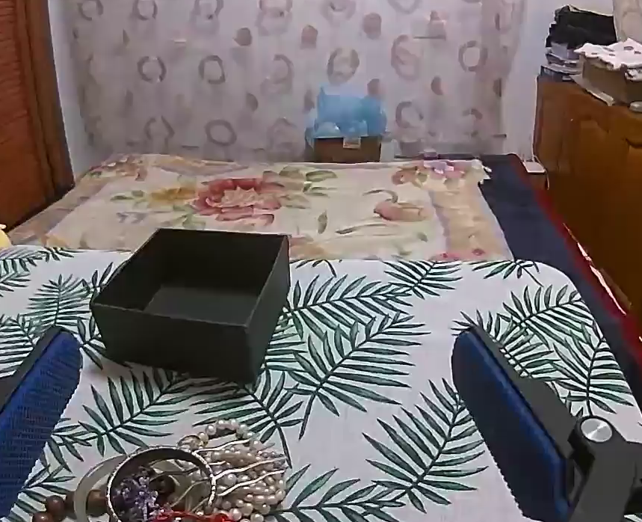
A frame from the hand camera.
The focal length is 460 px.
How far from the camera would you say point <277, 64> is? Use a full sentence.
=> Point <277, 64> appears at a camera distance of 6.7 feet.
Compare the depth of point <614, 37> and point <332, 256>. Which is farther? Use a full sentence.
=> Between point <614, 37> and point <332, 256>, the one lying at greater depth is point <614, 37>.
closer one? point <273, 63> / point <640, 236>
Use a full sentence.
=> Measured from the camera, the closer of point <273, 63> and point <640, 236> is point <640, 236>.
Distance of point <273, 63> relative to point <640, 236>? Use a full sentence.
=> The straight-line distance between point <640, 236> and point <273, 63> is 5.7 feet.
